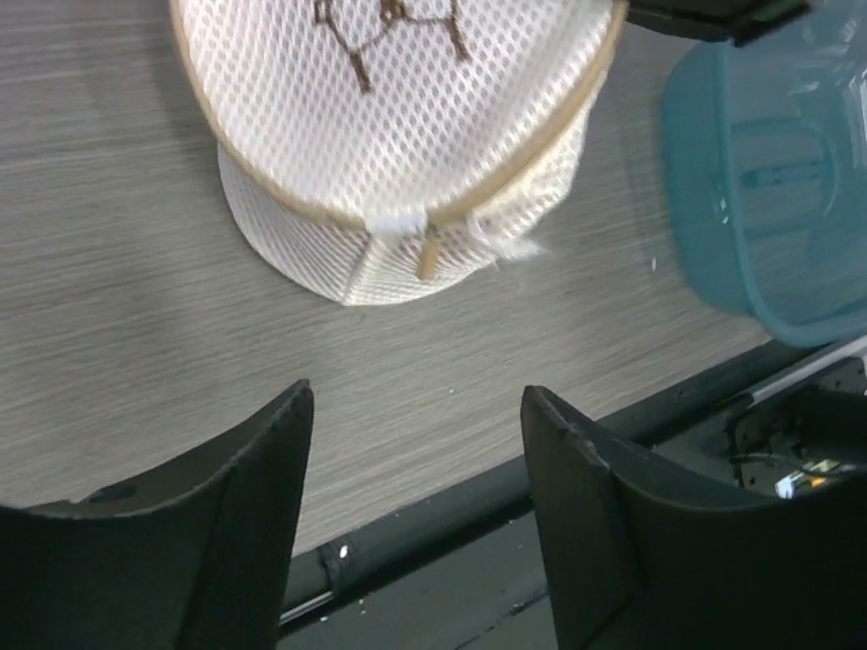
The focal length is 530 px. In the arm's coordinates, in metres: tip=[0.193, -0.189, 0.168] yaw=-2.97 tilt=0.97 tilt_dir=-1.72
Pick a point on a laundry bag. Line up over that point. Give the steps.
Laundry bag: at (401, 136)
Going straight down, the gripper lands at: (303, 367)
Error right in the picture: about 0.013 m
Error up in the picture: about 0.092 m
Picture right, in the arm's axes = (cos(yaw), sin(yaw)) = (cos(-2.97), sin(-2.97)) = (-0.985, -0.171)
Picture up, in the arm's axes = (-sin(yaw), cos(yaw)) = (0.171, -0.985)
Move = error right * picture right + error up * picture up = 0.013 * (-0.985, -0.171) + 0.092 * (0.171, -0.985) = (0.003, -0.093) m
New position = tip + move = (0.193, -0.189) + (0.003, -0.093) = (0.196, -0.282) m
Distance to move = sqrt(0.003^2 + (-0.093)^2) = 0.093 m
Lined up before moving (within 0.02 m)? 0.093 >= 0.02, so no
